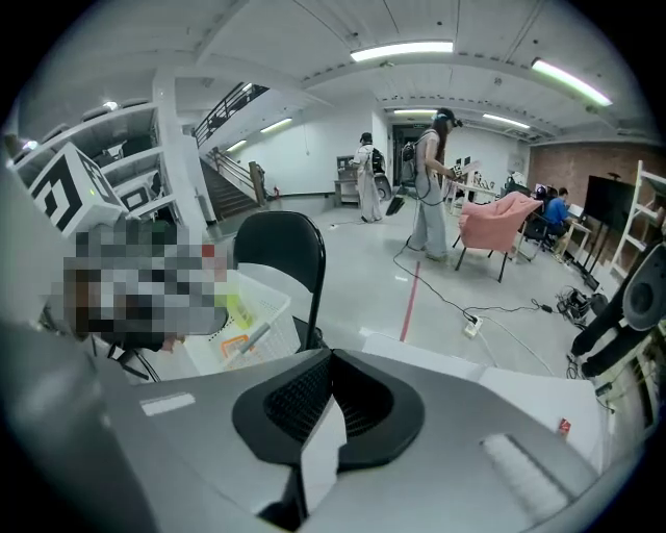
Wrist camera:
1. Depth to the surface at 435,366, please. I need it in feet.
1.2 feet
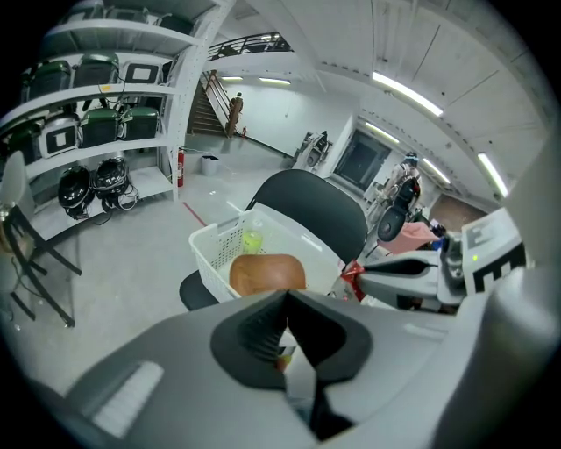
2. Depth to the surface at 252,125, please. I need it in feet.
13.9 feet
